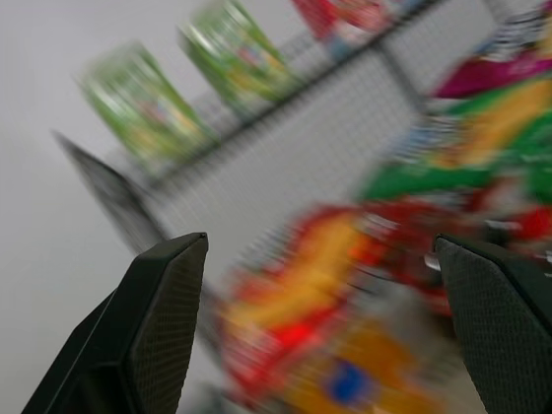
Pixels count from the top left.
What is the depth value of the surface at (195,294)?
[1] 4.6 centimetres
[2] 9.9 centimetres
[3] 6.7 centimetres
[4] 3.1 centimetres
[2] 9.9 centimetres
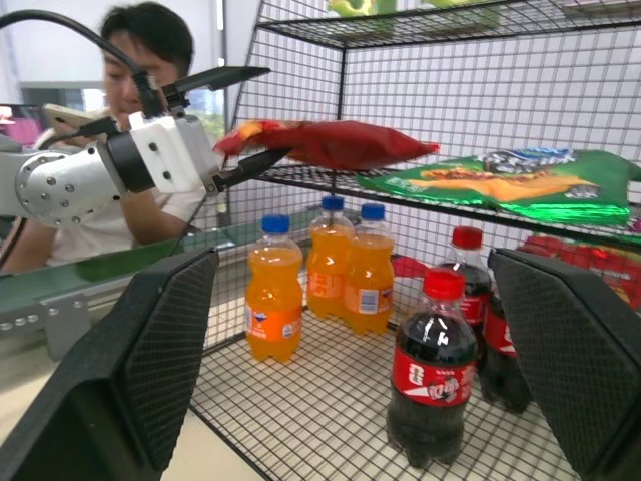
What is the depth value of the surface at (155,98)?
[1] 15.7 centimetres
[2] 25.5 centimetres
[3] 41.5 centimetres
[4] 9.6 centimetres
[2] 25.5 centimetres
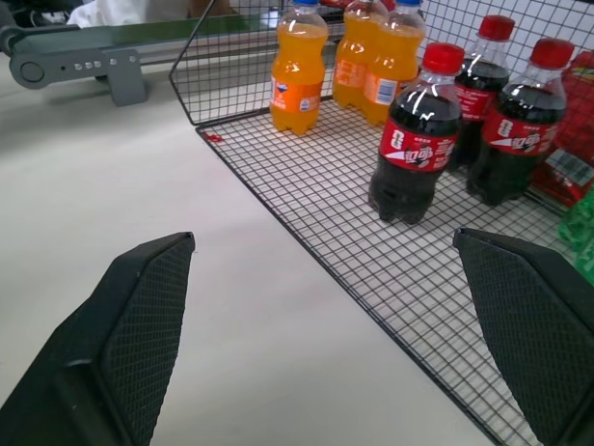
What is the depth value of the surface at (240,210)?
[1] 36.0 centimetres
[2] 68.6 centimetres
[1] 36.0 centimetres
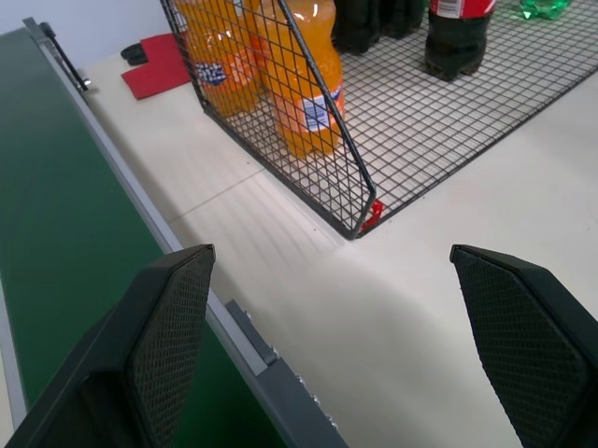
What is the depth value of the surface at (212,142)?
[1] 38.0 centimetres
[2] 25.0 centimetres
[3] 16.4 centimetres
[1] 38.0 centimetres
